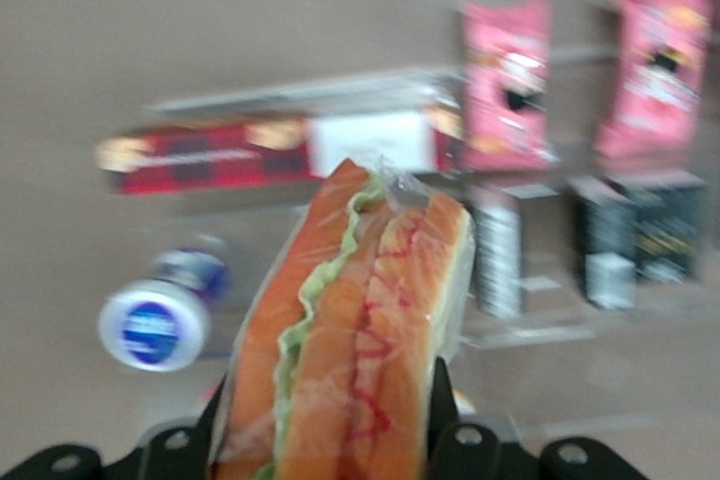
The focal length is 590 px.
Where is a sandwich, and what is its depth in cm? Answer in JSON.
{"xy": [320, 427], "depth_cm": 12.0}
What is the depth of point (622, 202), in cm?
35.7
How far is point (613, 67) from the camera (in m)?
0.480
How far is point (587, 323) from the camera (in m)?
0.528
